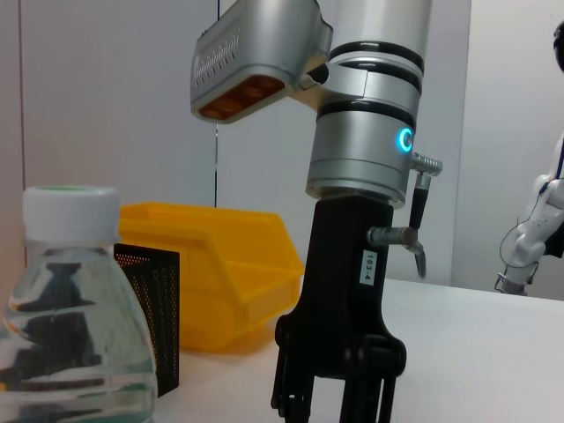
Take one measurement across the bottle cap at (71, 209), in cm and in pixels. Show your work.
Real size ≈ 1.9 cm
Opposite edges: (71, 186), (71, 242)
Size in pixels = 242 - 186 = 56 px
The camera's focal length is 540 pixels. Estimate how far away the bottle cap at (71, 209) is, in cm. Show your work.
Distance from the camera = focal length * real size / size in pixels = 540 * 1.9 / 56 = 18.3 cm
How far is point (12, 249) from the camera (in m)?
0.57
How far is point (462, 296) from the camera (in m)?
0.73
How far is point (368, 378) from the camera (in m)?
0.27
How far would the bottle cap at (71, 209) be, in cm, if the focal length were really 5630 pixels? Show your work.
Distance from the camera = focal length * real size / size in pixels = 5630 * 1.9 / 56 = 191.0 cm
